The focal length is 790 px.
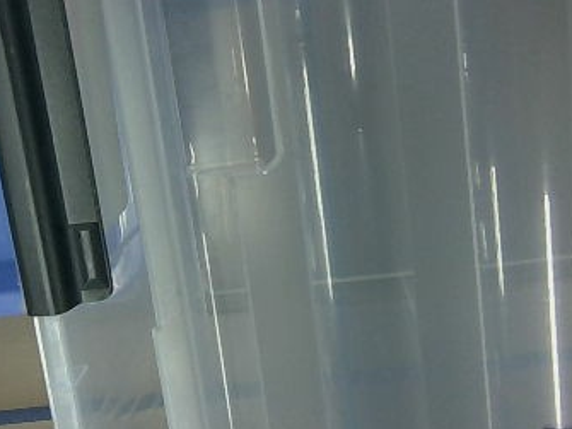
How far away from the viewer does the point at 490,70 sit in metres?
0.450

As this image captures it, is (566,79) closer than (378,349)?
Yes

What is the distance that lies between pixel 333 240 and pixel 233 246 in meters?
0.060

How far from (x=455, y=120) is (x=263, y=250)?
134 millimetres

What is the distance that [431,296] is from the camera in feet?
1.591

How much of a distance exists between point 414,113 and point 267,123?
84 mm

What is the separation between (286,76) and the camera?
0.446 m

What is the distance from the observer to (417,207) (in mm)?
470

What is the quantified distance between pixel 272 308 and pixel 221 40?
16.3 centimetres

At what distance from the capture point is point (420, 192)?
0.467m

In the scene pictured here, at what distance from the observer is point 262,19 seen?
0.437 metres

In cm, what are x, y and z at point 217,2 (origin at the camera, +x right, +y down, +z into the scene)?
(-3.8, -11.8, 43.4)

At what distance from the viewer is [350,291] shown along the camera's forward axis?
0.482m

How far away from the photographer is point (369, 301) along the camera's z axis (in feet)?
1.590

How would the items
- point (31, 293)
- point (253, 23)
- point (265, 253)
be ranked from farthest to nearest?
point (265, 253) > point (253, 23) > point (31, 293)

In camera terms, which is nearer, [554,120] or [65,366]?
[65,366]

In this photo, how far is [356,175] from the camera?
463mm

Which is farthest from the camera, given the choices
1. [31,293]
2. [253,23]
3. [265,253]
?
[265,253]

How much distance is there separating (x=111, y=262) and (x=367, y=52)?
0.207 m

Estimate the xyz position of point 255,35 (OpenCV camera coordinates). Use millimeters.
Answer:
(-17, -101, 439)

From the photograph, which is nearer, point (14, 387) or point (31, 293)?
point (31, 293)

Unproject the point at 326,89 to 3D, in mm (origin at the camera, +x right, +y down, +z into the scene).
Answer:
(23, -71, 449)

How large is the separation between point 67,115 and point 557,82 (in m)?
0.291
